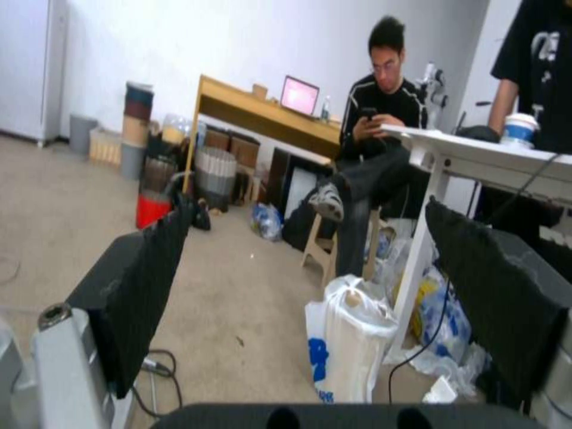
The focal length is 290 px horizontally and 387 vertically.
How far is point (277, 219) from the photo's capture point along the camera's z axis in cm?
227.3

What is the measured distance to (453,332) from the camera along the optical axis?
4.487 feet

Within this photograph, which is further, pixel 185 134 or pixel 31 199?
pixel 185 134

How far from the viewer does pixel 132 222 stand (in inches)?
68.11

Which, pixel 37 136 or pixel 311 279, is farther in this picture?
pixel 37 136

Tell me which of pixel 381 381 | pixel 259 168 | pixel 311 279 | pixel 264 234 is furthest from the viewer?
pixel 259 168

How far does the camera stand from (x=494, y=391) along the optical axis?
118.5 cm

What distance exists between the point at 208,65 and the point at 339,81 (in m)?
1.513

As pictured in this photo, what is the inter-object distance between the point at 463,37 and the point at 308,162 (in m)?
2.833

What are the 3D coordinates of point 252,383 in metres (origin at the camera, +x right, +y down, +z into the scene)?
(-0.114, 0.416, 0.954)

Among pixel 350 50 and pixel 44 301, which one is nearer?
pixel 44 301

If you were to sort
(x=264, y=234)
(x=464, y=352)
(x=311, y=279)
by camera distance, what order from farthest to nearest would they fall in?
(x=264, y=234) > (x=311, y=279) > (x=464, y=352)

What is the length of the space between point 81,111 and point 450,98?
4.431 m

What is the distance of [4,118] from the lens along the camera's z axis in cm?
234.9

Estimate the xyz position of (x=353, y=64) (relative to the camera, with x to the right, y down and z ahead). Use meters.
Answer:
(0.796, -1.366, 3.469)

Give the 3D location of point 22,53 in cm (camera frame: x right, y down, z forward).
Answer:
(-210.2, -96.5, 229.0)

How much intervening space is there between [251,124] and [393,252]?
57.48 inches

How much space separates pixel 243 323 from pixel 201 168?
1.369m

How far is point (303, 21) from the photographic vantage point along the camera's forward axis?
318.9 cm

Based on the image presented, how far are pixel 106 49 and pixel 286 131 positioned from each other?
6.081 ft

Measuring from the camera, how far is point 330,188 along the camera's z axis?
1.408m

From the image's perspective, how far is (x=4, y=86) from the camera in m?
2.300

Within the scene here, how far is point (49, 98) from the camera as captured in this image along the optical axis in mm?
2470
